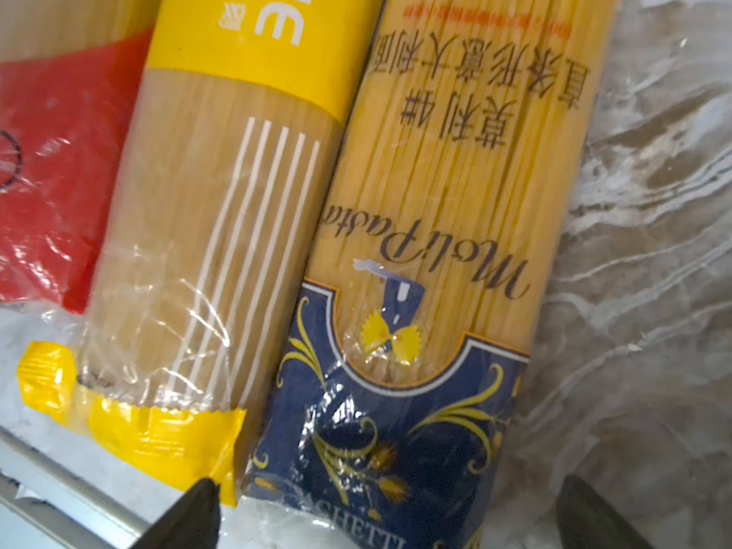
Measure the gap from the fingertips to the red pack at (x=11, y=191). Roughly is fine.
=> I estimate 16 centimeters.
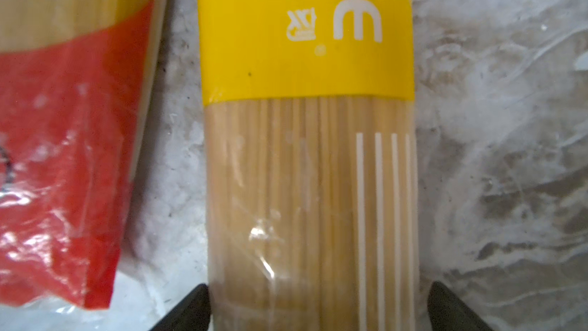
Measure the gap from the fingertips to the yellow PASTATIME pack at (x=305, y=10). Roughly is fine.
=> I estimate 9 centimeters.
